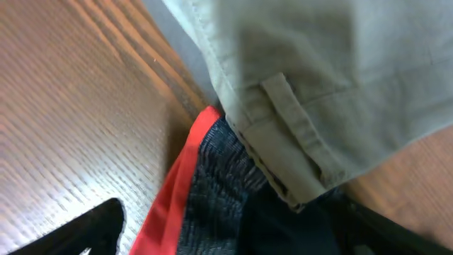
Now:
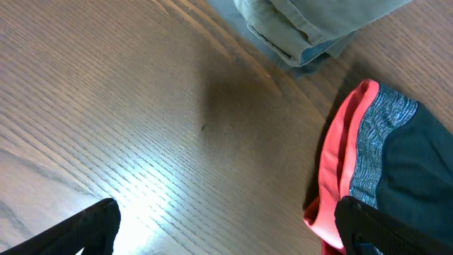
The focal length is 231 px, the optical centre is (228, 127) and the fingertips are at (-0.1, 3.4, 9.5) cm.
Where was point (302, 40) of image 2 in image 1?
[311, 176]
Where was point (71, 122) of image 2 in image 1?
out of view
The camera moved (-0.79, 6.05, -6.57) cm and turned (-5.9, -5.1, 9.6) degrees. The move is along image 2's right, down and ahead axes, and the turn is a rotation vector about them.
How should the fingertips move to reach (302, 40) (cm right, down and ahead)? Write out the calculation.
Match in image 1: (311, 176)
Lens distortion: small
With the camera's turn undone = (311, 176) rotated by (5.9, 5.1, -9.6) degrees = (339, 137)
Shift in y = 137 - 40 = 97 px
Pixels from centre = 137 - 127 = 10 px
Depth = (focal length * move down - pixels from centre * move ahead) / shift = (231 * 6.05 - 10 * (-6.57)) / 97 = (1397.55 - (-65.7)) / 97 = 1463.25 / 97 = 15.1 cm
Right of the camera = (x - centre x) * depth / focal length = (302 - 228) * 15.1 / 231 = 4.8 cm
Down from the camera = (y - centre y) * depth / focal length = (40 - 127) * 15.1 / 231 = -5.7 cm
Offset = (right, down, depth) - fingertips = (4.8, -5.7, 15.1) - (-0.1, 3.4, 9.5) = (4.9, -9.1, 5.6) cm
Between the fingers? no
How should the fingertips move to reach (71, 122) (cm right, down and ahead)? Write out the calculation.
Match in image 1: out of view, so can't triangulate
Depth ~ 21.4 cm
Right of the camera ~ -14.7 cm
Down from the camera ~ -0.5 cm
Offset = (right, down, depth) - fingertips = (-14.7, -0.5, 21.4) - (-0.1, 3.4, 9.5) = (-14.6, -3.9, 11.9) cm
Between the fingers? no
